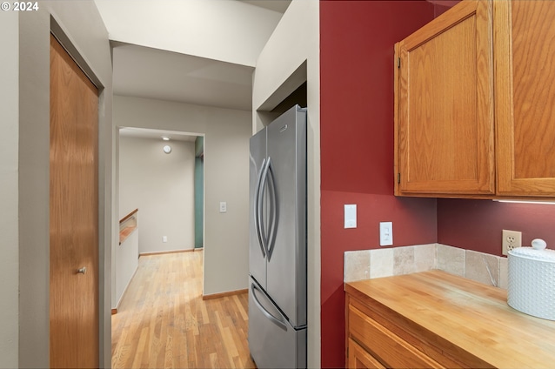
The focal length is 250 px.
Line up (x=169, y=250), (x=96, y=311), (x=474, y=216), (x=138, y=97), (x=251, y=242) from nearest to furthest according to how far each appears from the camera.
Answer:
(x=474, y=216), (x=96, y=311), (x=251, y=242), (x=138, y=97), (x=169, y=250)

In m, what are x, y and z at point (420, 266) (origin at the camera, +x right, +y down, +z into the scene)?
(0.82, 0.47, 1.46)

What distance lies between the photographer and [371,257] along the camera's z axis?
4.42 ft

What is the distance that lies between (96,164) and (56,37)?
774 millimetres

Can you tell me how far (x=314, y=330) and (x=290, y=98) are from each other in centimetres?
189

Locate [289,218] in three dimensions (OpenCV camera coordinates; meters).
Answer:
(0.07, 0.19, 1.43)

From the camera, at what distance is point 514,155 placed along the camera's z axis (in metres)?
0.93

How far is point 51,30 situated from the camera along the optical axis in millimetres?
1028

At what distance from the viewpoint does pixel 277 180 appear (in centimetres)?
158

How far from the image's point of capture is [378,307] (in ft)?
3.51

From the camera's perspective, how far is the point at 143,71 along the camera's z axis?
8.05ft

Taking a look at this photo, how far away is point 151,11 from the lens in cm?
198

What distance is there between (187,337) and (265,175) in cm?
186

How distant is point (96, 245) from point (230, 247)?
6.38 ft

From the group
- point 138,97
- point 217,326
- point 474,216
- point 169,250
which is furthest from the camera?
point 169,250

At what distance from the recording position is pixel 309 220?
1.35 m

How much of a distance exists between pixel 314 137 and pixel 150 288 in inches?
135

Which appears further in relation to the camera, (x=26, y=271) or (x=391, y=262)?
(x=391, y=262)

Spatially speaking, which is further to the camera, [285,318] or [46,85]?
[285,318]

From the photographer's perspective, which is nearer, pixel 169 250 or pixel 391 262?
pixel 391 262

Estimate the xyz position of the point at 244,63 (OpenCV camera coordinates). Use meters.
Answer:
(-0.30, -1.07, 2.26)

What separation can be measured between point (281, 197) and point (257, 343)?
1.22 metres

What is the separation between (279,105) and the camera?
2396mm
